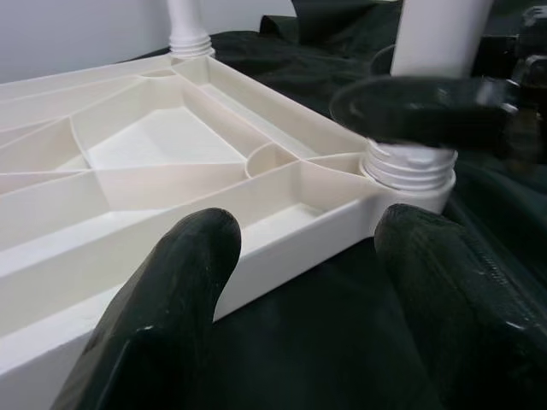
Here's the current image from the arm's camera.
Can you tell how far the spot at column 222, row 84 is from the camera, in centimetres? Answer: 36.2 centimetres.
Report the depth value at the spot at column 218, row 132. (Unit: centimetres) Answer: 29.6 centimetres.
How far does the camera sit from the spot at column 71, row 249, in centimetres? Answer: 15.9 centimetres.
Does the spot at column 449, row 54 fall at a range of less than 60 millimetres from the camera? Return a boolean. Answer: False
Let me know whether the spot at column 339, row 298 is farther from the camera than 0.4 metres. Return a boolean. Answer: False
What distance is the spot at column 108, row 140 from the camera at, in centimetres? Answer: 30.3 centimetres.
